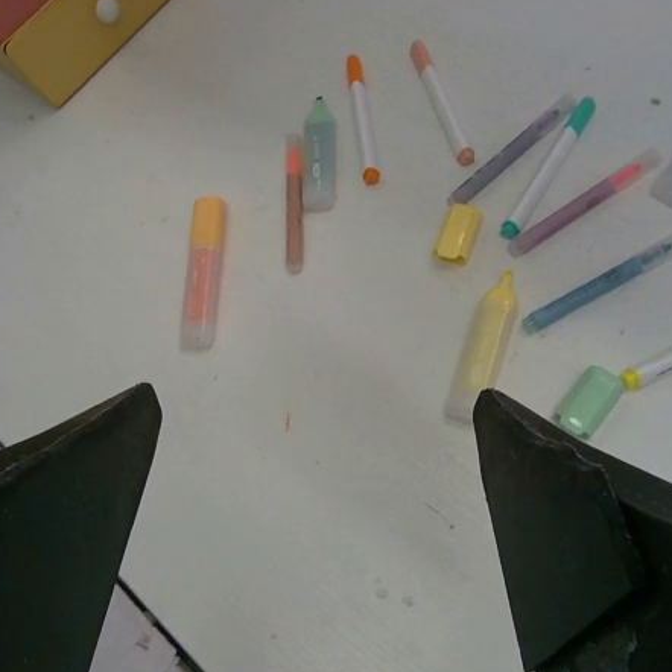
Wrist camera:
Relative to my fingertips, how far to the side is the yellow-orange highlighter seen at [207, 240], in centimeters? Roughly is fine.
Left 9 cm
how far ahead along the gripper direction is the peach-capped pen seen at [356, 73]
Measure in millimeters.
385 mm
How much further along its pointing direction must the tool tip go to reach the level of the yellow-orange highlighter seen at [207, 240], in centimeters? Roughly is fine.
25 cm
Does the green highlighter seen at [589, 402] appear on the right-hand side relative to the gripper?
Yes
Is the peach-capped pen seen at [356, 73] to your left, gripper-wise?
No
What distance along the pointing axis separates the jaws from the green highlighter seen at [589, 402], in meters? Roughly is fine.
0.11 m
